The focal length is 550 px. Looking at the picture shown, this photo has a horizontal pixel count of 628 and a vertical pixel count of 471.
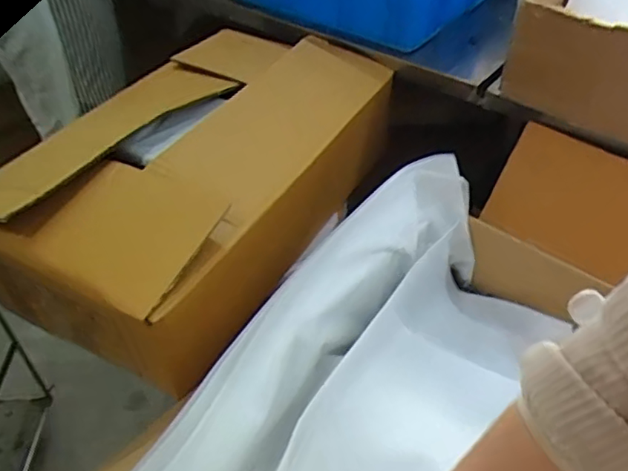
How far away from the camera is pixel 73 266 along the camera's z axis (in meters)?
0.561

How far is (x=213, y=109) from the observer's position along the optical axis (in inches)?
30.67

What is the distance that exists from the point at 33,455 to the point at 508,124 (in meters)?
1.213

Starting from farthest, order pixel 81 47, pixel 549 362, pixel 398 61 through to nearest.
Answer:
pixel 81 47 → pixel 398 61 → pixel 549 362

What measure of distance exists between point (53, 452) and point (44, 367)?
0.590 feet

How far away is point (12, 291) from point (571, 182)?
0.714 metres

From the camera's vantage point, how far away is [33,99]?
111.1 cm

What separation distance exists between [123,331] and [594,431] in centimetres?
42.7

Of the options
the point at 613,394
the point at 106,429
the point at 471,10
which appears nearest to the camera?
the point at 613,394

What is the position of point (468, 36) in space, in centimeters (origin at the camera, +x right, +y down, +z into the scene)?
(26.7, -34.4, 96.6)

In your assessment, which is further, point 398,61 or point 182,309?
point 398,61

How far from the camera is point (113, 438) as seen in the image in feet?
3.869

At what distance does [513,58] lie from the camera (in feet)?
2.336

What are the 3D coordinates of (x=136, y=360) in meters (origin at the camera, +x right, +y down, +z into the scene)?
(-0.188, 0.132, 0.576)

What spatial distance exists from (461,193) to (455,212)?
2.5 cm

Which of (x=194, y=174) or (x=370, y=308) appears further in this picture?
(x=194, y=174)

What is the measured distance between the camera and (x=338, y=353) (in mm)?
637

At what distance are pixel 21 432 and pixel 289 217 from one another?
2.604ft

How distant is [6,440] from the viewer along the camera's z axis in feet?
3.530

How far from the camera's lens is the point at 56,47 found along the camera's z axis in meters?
1.029

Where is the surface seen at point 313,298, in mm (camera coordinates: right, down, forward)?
(0, 67, 577)

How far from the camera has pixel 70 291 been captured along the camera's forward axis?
0.566 m

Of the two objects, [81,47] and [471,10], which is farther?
[81,47]
